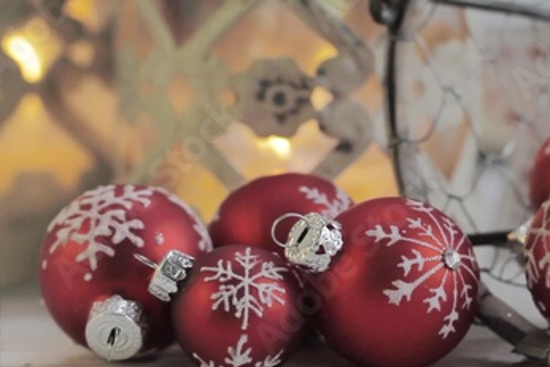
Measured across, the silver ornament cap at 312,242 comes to 2 cm.
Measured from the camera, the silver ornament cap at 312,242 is 48 cm away.
